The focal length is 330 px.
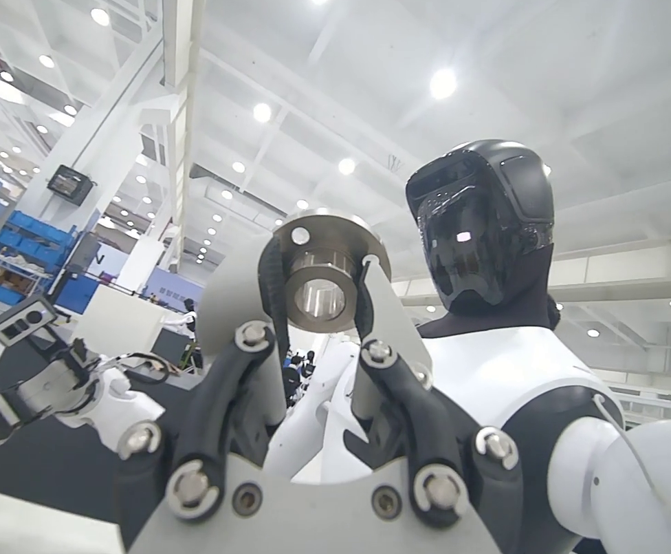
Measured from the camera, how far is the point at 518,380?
1.007ft

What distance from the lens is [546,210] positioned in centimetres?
42.1

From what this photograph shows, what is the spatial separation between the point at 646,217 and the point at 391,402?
245.65 inches

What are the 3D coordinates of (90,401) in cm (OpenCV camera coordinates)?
(-34.0, 17.3, 42.6)

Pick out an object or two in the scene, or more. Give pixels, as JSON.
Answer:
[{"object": "metal flanged bushing", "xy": [317, 292]}]

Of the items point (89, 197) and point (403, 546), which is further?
point (89, 197)

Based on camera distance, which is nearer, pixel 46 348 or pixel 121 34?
pixel 46 348

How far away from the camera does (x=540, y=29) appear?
3.234 metres

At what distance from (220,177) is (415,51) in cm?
467.2

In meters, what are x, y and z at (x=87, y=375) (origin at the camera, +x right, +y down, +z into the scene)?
(-0.293, 0.117, 0.363)

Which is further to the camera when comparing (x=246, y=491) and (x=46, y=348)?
(x=46, y=348)

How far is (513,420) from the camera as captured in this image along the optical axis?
281 mm

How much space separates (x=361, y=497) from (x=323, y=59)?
16.627ft

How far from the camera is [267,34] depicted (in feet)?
13.560

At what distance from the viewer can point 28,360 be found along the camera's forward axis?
38.63 inches

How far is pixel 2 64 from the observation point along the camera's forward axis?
4986 mm

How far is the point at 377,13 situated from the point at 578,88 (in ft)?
7.842

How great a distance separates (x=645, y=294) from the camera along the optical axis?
4.898m
